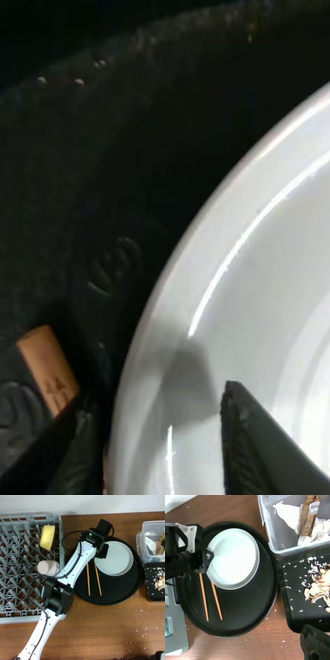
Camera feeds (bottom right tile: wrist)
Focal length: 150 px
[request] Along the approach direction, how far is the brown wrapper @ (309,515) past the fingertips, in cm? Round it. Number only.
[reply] 31
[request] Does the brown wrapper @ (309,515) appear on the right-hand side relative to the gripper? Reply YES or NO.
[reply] YES
